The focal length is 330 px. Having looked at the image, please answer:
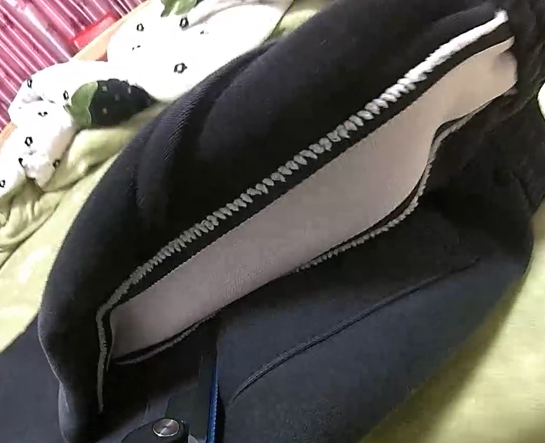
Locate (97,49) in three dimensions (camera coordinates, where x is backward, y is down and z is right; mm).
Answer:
(-788, -531, -482)

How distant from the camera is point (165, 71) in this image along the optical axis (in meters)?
0.542

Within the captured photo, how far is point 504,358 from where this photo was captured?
0.359 feet

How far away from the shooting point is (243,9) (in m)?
0.519

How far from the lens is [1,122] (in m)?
1.695

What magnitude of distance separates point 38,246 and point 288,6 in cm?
67.1

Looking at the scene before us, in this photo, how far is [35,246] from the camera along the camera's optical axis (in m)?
0.564

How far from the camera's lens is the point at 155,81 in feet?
1.806

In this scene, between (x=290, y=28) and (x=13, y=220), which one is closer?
(x=290, y=28)

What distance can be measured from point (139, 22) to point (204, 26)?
19.8cm

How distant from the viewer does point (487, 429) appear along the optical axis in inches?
3.67

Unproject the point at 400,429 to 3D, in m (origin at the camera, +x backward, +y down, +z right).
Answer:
(-0.111, 0.082, 0.057)

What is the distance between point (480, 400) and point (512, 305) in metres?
0.047

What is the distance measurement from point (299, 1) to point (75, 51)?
1.938 m

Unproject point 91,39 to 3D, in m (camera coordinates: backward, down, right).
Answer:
(-1.665, -1.227, -1.076)

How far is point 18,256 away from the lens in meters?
0.613

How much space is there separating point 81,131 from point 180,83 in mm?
270

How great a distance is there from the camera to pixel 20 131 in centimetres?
56.7

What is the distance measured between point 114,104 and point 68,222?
24.9 centimetres
